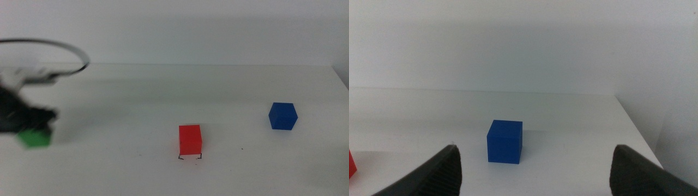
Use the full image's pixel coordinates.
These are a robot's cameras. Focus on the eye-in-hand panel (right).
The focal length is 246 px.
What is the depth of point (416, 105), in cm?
58.1
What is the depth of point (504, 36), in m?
0.603
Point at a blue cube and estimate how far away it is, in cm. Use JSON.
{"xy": [504, 141], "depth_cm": 37.5}
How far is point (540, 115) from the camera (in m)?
0.545
